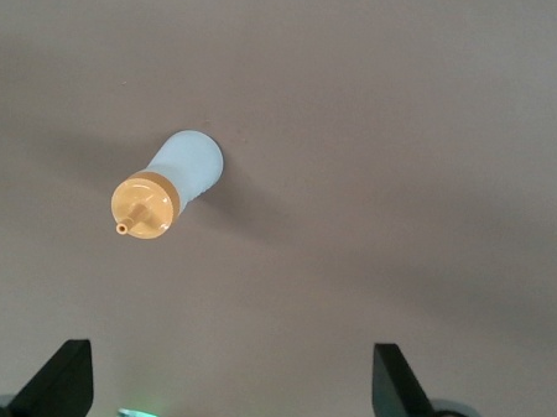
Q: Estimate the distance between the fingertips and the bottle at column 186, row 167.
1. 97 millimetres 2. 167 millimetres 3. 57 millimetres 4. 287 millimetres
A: 4
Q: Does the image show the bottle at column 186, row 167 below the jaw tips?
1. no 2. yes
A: 1
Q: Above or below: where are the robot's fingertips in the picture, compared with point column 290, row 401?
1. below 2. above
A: 2
